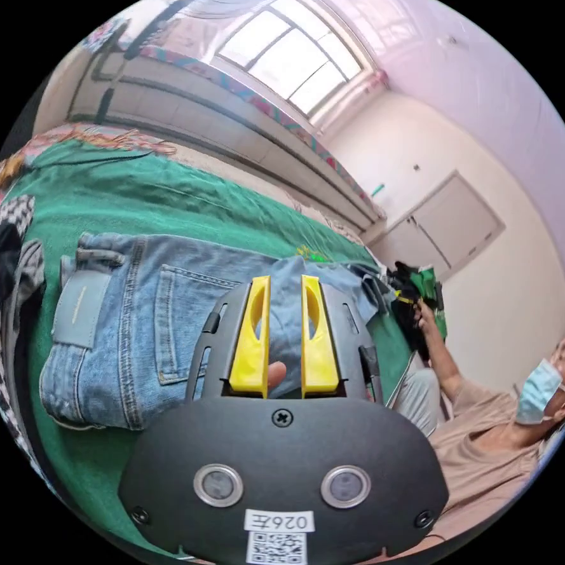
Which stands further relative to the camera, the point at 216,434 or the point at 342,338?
the point at 342,338

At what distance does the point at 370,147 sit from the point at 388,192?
1.01 metres

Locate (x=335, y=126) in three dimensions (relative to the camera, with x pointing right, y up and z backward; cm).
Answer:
(100.9, 300.2, -257.2)

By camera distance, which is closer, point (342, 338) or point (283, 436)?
point (283, 436)

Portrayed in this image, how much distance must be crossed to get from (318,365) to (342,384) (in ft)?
0.04

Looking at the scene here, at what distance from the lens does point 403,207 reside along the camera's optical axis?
2.32 m

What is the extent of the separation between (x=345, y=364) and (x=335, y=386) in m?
0.01

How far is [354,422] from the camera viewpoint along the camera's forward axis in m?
0.04

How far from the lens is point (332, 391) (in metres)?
0.06

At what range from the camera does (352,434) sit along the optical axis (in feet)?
0.13

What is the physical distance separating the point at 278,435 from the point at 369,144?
153.21 inches

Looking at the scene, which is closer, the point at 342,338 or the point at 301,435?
the point at 301,435

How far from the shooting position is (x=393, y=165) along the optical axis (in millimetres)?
2301

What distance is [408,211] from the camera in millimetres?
2280

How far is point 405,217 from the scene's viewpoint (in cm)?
232.0

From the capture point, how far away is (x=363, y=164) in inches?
103.25

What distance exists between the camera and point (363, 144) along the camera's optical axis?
254.1 cm

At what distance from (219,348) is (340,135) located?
4.20 meters

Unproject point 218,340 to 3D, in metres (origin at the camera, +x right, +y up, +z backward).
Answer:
(-0.029, -0.026, -0.077)

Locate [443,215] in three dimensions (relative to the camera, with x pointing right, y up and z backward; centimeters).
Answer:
(246.4, 102.7, -193.4)
